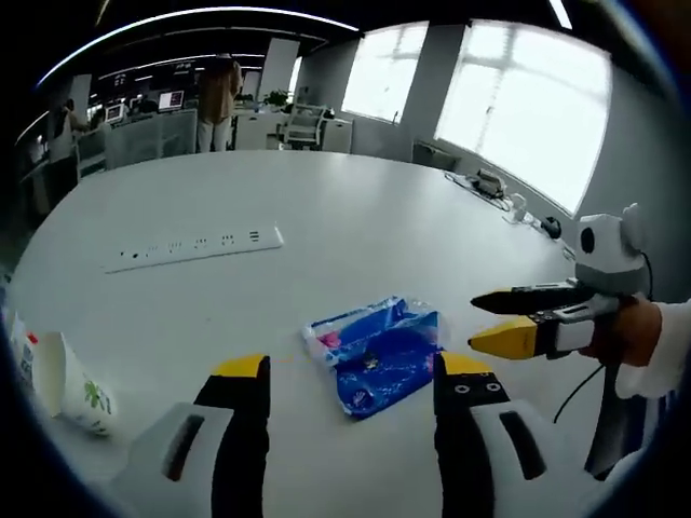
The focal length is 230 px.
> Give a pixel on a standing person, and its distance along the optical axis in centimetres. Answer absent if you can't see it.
x=218, y=99, 156.3 centimeters
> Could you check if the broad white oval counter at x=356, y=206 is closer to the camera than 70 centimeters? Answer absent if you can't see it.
yes
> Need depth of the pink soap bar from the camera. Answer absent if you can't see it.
absent
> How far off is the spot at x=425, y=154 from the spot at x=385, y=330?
I get 214.4 centimeters.
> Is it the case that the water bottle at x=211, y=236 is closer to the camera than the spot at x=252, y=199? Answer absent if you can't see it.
absent
